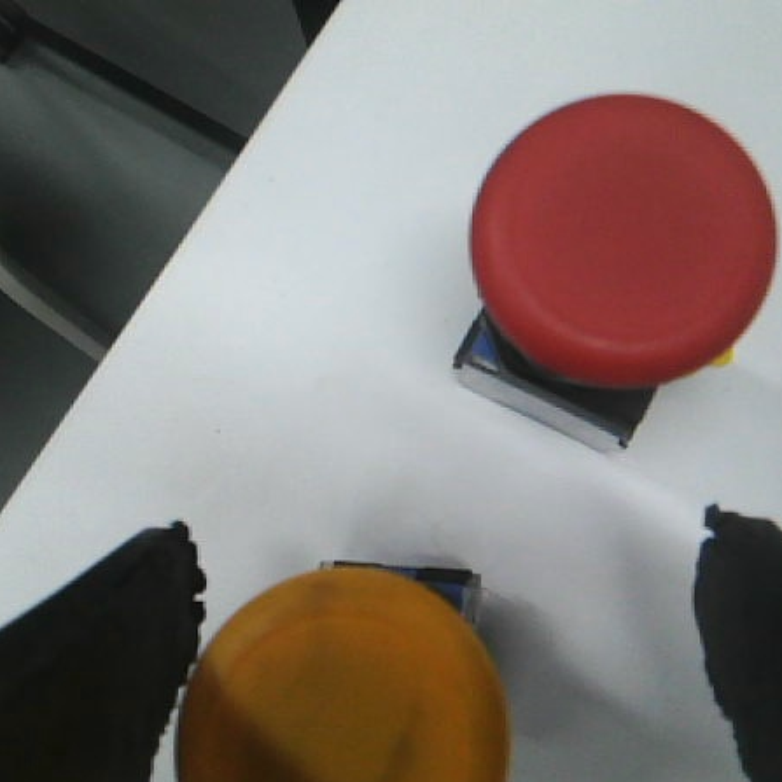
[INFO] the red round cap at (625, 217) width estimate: 4 cm
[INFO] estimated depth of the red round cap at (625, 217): 11 cm
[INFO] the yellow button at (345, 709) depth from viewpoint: 10 cm
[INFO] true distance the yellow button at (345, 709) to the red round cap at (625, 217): 7 cm
